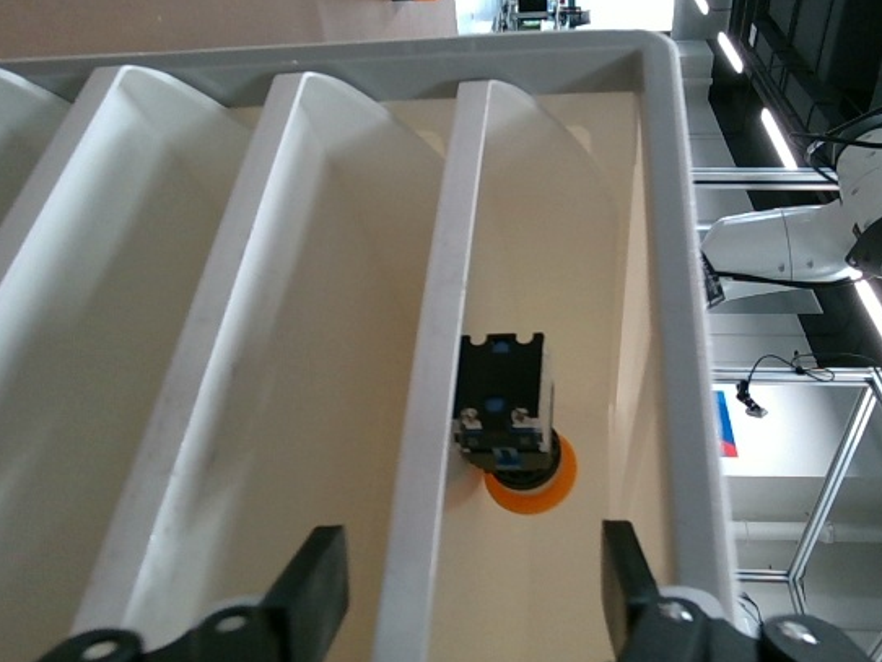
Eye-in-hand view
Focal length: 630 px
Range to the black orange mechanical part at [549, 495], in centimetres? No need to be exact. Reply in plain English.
Looks like 25 cm.
